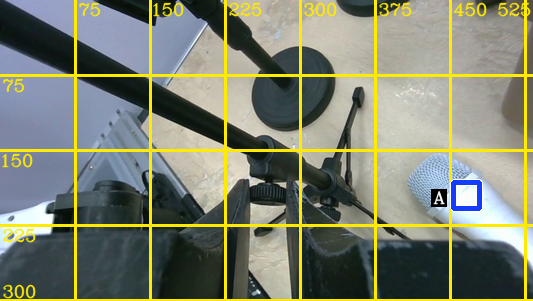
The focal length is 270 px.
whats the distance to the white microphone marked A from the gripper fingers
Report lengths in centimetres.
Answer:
about 14.5cm
